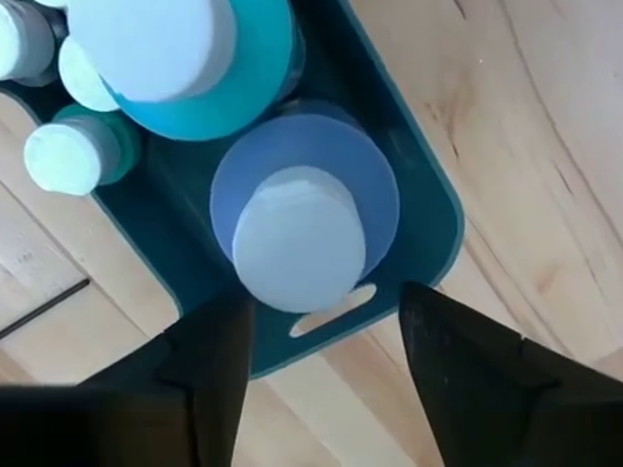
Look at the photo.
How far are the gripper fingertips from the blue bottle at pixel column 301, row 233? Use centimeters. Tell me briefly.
Something like 2.8 cm.

